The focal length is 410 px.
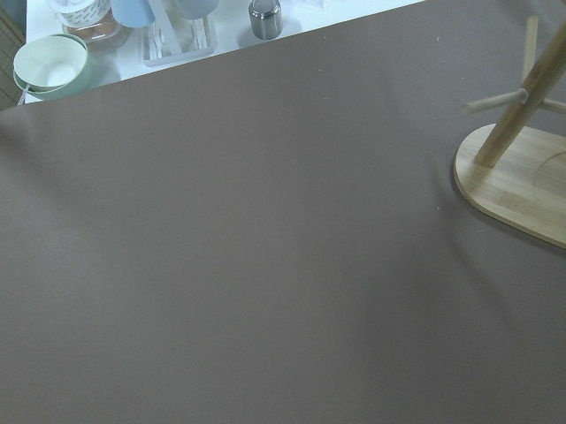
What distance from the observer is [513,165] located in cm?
49.1

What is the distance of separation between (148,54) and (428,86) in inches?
19.84

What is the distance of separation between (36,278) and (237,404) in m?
0.29

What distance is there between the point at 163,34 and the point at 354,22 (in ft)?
1.08

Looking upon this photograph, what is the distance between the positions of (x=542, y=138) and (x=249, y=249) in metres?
0.38

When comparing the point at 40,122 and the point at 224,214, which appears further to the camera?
the point at 40,122

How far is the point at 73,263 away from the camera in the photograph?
506 millimetres

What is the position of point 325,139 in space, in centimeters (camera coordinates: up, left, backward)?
(9.9, -5.5, -54.2)

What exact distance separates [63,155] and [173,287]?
26.2 cm

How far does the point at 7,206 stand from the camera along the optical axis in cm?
54.9

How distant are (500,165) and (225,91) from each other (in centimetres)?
37.5

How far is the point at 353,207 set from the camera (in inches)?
19.68

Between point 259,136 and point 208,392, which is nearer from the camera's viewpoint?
point 208,392

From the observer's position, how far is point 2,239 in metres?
0.53

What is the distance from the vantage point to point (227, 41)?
76.2 centimetres

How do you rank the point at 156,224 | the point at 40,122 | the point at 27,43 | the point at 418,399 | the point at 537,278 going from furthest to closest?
1. the point at 27,43
2. the point at 40,122
3. the point at 156,224
4. the point at 537,278
5. the point at 418,399

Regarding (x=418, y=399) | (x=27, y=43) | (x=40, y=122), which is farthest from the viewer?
(x=27, y=43)

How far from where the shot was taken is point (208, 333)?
0.46 meters

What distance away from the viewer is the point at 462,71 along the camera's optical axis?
0.56 metres

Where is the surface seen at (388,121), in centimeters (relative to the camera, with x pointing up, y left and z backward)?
(12.3, -13.9, -54.2)

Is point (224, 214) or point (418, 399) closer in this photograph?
point (418, 399)

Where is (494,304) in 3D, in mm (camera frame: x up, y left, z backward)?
(-96, -226, -440)

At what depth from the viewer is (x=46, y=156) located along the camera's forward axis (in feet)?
1.89
